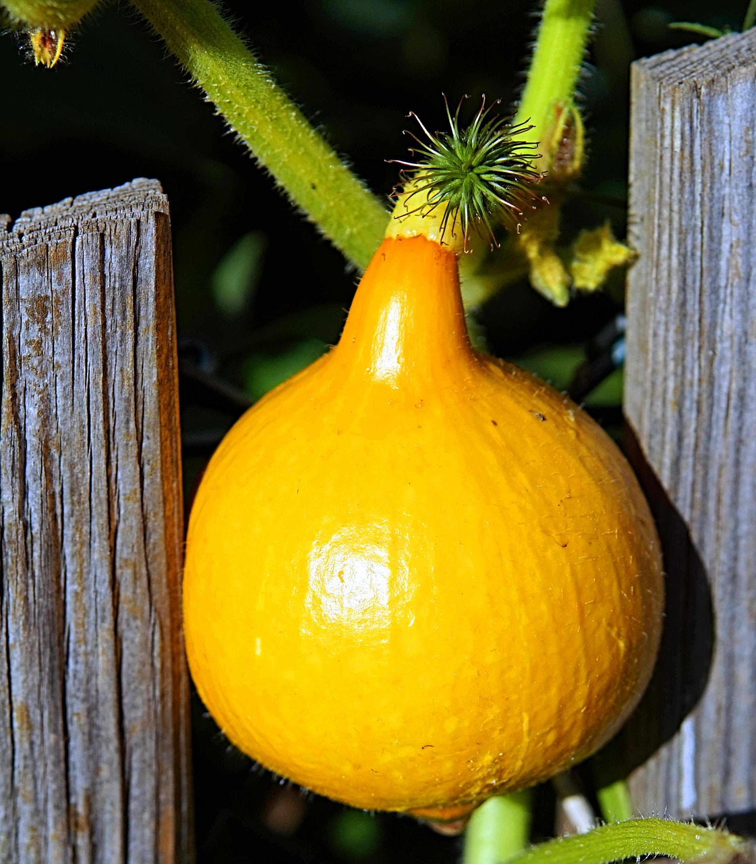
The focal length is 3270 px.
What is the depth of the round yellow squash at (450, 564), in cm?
54.9
